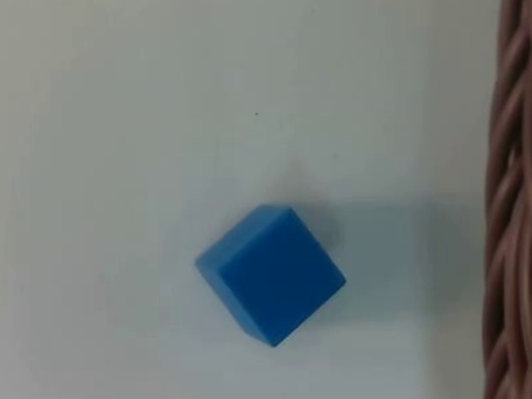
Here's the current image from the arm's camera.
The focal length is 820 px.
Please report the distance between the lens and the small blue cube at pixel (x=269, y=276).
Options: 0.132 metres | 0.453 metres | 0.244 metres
0.244 metres

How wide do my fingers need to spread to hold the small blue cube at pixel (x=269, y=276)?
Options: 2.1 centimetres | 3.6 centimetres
3.6 centimetres

